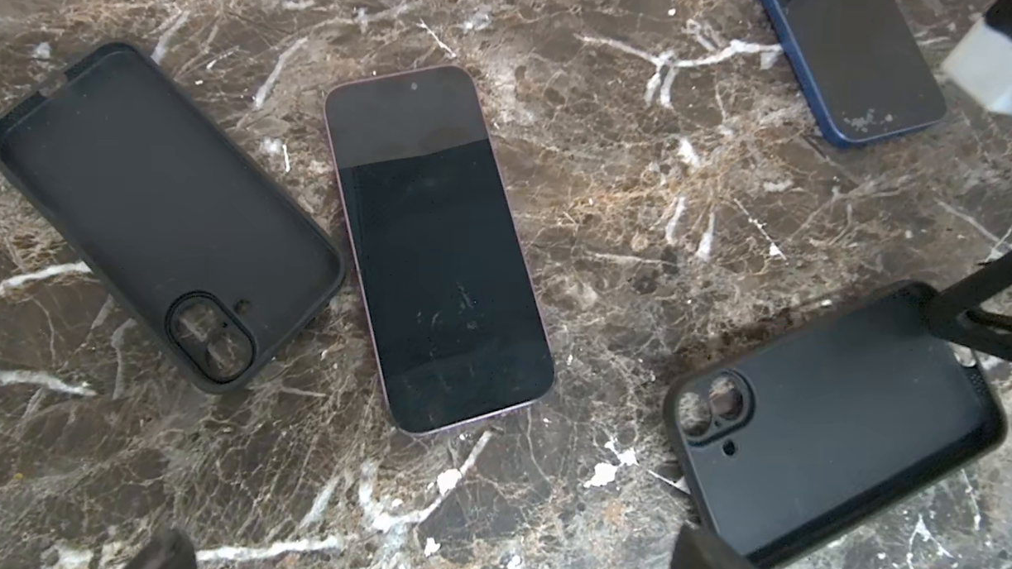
Toward the blue-edged phone @ (x=838, y=10): must the empty black phone case @ (x=164, y=217) shift left or right in the frame?
=> Right
Could you check if the pink-edged phone @ (x=439, y=251) is to the left or right of the empty black phone case @ (x=164, y=217) in this image?
=> Right
Does the pink-edged phone @ (x=439, y=251) exceed the width that fits between gripper fingers opened to 4 cm? Reply YES or NO.
=> YES
